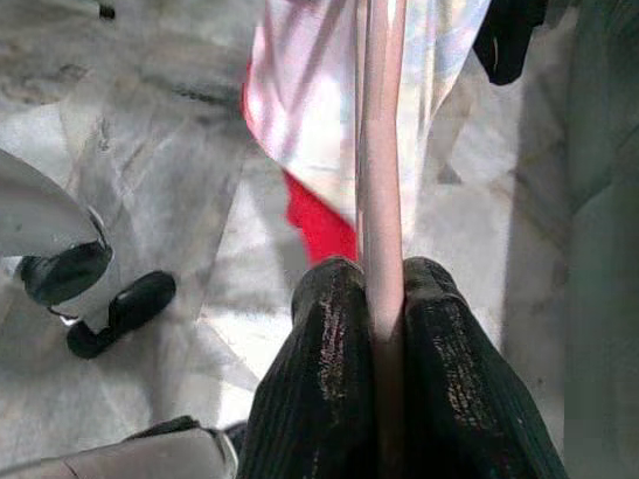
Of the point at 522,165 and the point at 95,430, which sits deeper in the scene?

point at 522,165

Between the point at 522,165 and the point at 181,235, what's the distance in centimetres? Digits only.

68.0

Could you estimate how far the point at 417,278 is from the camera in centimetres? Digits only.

8.0

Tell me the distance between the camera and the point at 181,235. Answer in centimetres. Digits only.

84.8

